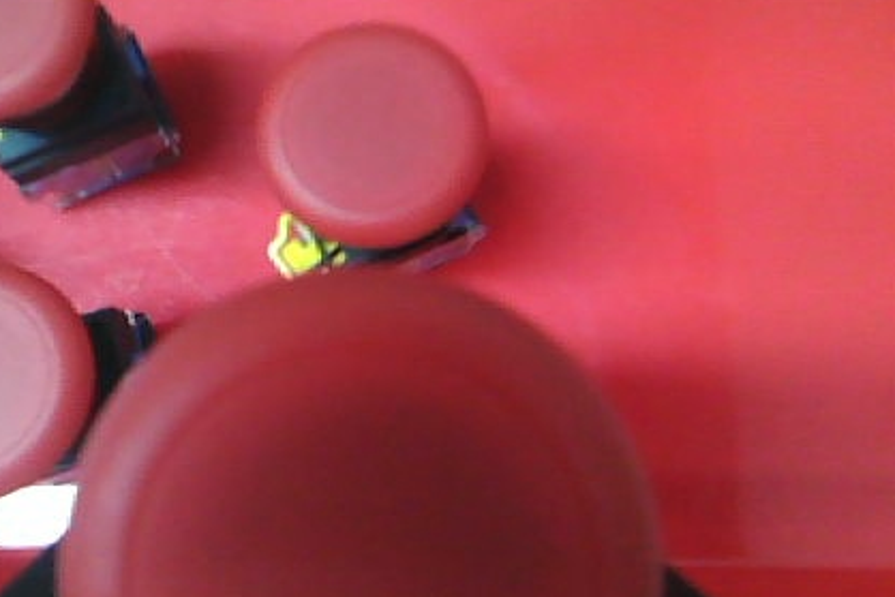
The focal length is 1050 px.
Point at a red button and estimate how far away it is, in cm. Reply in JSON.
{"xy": [358, 553], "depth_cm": 6.6}
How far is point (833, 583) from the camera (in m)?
0.214
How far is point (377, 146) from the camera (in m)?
0.168
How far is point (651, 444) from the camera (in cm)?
23.0
